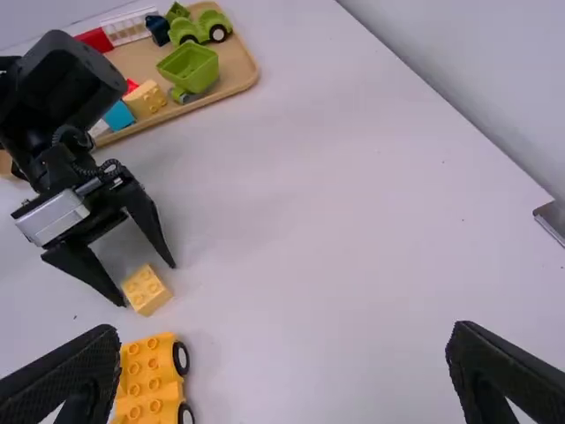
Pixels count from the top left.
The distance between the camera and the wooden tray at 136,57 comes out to 566mm.
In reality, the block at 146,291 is 32mm wide.
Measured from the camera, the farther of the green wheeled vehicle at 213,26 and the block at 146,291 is the green wheeled vehicle.
